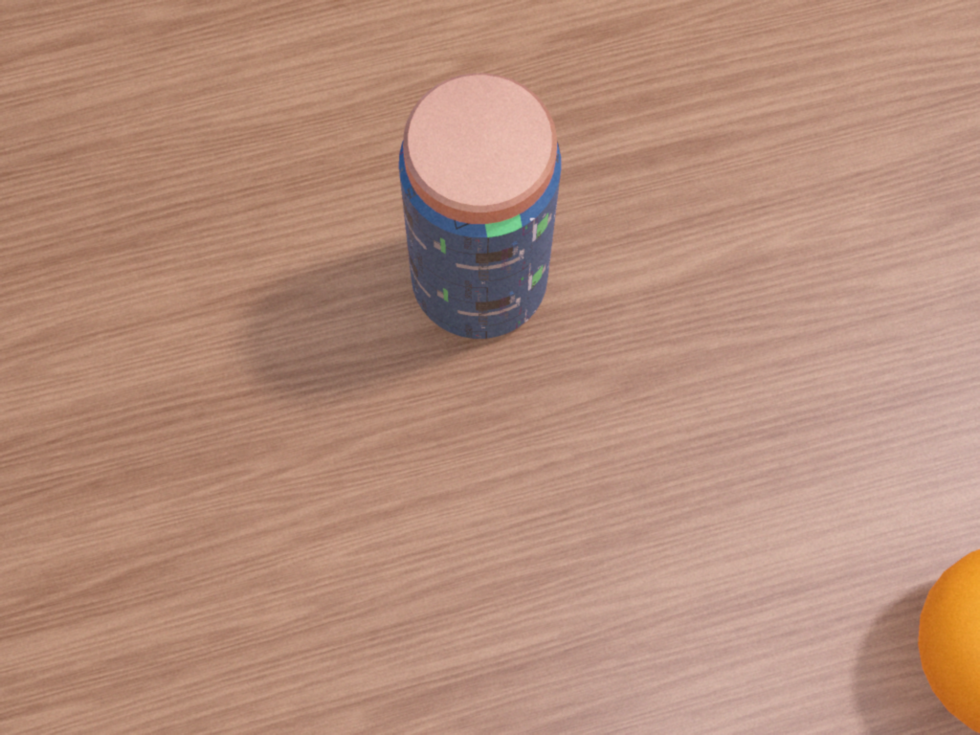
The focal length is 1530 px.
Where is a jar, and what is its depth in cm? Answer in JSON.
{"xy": [479, 203], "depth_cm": 56.8}
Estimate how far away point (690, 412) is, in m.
0.695
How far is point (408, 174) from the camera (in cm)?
58.3
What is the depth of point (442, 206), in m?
0.573
